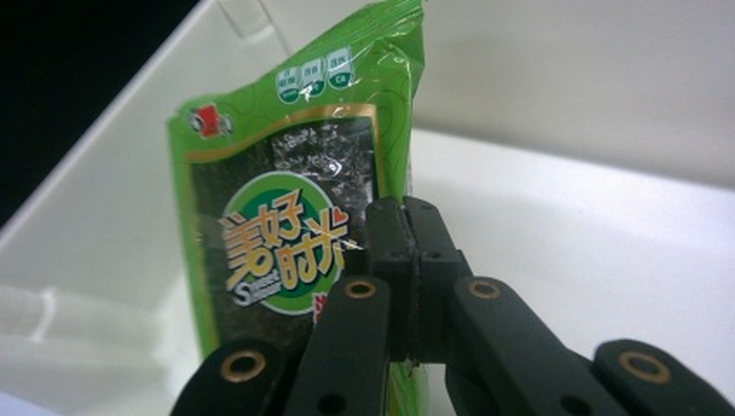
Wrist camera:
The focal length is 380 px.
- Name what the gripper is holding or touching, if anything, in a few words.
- Seemingly the green snack packet
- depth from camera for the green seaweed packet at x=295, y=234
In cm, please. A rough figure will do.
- Maybe 12 cm.
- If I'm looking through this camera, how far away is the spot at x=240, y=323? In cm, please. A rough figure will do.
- About 13 cm.
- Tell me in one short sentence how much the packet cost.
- I can't tell the packet's price from this photo.
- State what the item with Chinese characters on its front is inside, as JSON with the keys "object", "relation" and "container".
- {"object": "green snack packet", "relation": "in", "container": "white bin"}
